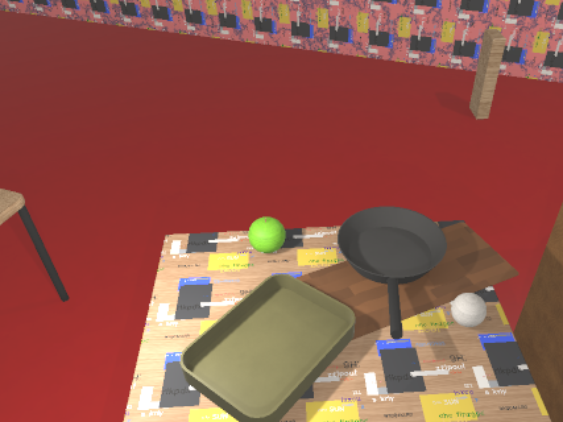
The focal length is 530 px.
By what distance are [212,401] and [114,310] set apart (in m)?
1.13

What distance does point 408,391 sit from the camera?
896mm

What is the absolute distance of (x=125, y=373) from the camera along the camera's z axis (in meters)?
1.70

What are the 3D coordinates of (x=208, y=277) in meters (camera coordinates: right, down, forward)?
(-0.157, 0.145, 1.151)

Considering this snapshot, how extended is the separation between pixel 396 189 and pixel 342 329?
150.7cm

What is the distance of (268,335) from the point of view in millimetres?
1009

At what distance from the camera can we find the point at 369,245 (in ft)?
3.93

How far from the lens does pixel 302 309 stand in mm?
1057

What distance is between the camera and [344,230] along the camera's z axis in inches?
47.18

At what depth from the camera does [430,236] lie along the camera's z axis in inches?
46.71

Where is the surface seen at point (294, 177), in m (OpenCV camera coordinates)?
(0.064, -0.159, 2.538)

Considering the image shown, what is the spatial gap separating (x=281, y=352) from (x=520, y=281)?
130.2 centimetres

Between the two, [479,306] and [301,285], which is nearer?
[479,306]

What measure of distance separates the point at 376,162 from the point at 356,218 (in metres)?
1.43

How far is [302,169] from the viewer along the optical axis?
2.59 m

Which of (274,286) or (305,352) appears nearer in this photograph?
(305,352)
